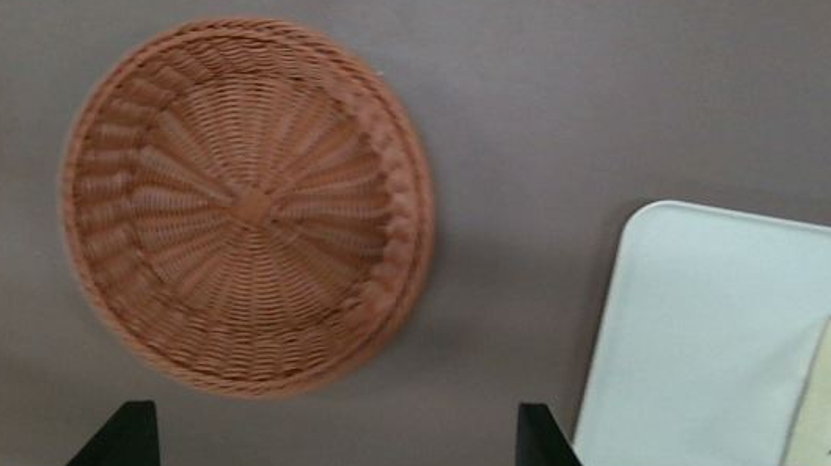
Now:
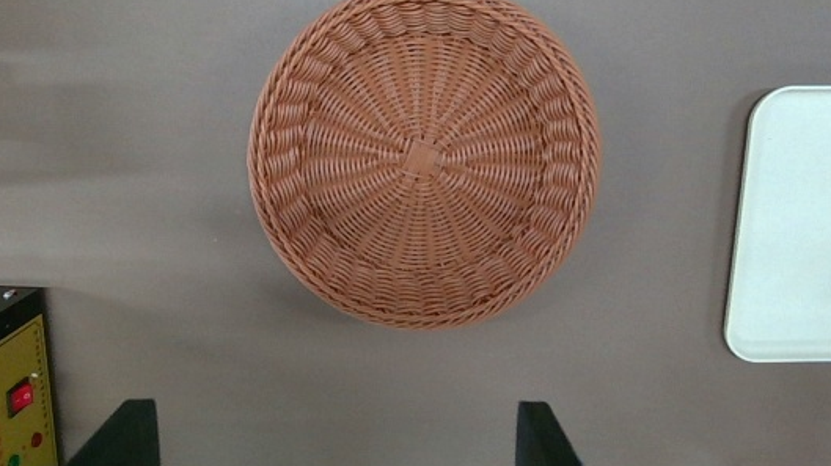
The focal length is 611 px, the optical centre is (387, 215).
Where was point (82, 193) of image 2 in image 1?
out of view
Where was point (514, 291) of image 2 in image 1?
[321, 371]
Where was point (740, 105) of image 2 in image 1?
[616, 213]
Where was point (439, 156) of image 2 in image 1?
[271, 207]
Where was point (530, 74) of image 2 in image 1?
[378, 138]
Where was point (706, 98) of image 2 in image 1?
[579, 196]
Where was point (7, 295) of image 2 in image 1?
out of view
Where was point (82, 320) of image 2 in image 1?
out of view
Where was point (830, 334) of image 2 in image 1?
out of view
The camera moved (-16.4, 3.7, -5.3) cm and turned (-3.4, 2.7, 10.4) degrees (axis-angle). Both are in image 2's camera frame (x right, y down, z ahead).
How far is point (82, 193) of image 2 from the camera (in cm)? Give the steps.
Match in image 1: out of view, so can't triangulate
Depth by eye ≈ 57.6 cm
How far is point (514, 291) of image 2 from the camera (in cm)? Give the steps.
Match in image 1: (321, 371)
Lens distortion: small
With the camera's turn undone = (321, 371) rotated by (3.4, -2.7, -10.4) degrees = (319, 346)
Disparity in x = 319 - 514 = -195 px
Pixels from centre = 319 - 387 = -68 px
Depth = (focal length * move right - pixels from centre * move ahead) / disparity = (611 * (-16.4) - (-68) * (-5.3)) / (-195) = (-10020.4 - 360.4) / (-195) = -10380.8 / (-195) = 53.2 cm
